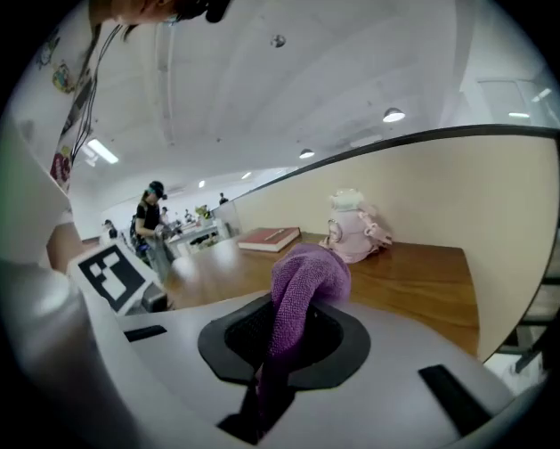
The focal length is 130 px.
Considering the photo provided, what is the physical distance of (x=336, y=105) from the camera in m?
2.853

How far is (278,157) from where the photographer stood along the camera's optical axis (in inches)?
203.93

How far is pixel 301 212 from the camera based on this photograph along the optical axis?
574 mm

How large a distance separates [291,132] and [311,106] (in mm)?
1248

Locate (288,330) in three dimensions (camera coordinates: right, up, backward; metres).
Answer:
(0.004, -0.068, -0.073)

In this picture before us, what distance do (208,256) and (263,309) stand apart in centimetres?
61.6

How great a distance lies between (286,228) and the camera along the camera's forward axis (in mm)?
604

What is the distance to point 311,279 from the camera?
0.081 meters

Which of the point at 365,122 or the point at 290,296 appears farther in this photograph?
the point at 365,122

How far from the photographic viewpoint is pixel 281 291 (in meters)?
0.084

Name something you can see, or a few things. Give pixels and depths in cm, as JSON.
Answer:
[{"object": "cloth", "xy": [304, 292], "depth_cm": 7.7}]

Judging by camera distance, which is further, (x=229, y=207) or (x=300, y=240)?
(x=229, y=207)

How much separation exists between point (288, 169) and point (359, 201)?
6.157 metres

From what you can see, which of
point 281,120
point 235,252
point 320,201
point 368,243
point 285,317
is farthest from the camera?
point 281,120

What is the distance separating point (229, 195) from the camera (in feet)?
18.106

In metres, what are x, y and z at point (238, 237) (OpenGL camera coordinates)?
(-0.260, -0.080, -0.813)

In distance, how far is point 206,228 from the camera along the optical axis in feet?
5.421

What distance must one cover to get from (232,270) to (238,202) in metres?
0.917
